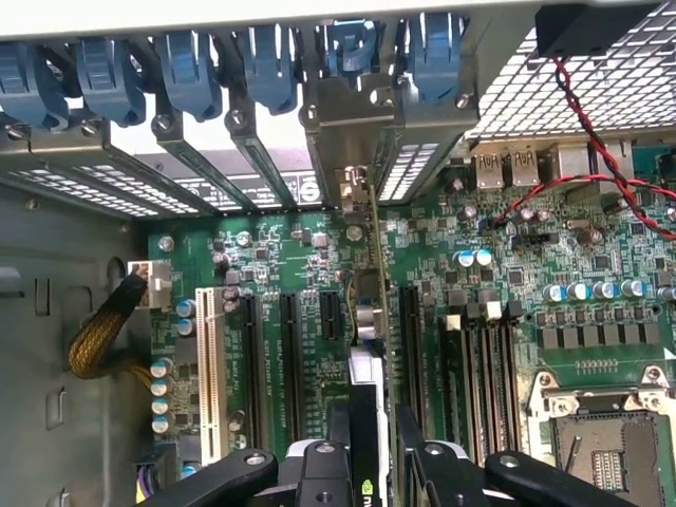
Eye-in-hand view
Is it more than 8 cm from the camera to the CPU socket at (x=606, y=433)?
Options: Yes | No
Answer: Yes
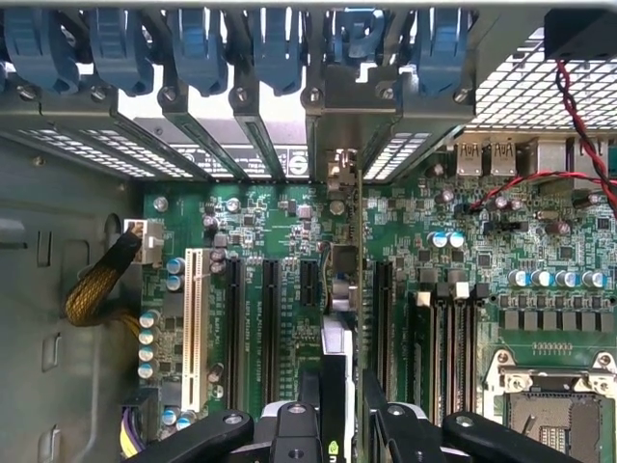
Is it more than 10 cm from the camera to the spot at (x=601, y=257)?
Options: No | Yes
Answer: Yes
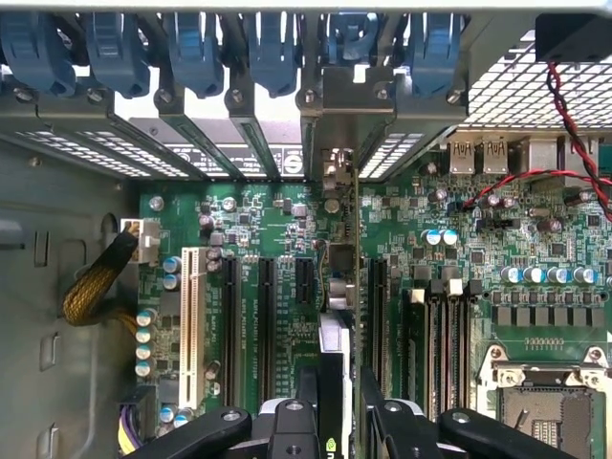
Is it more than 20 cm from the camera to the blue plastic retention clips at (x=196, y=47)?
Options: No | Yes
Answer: No
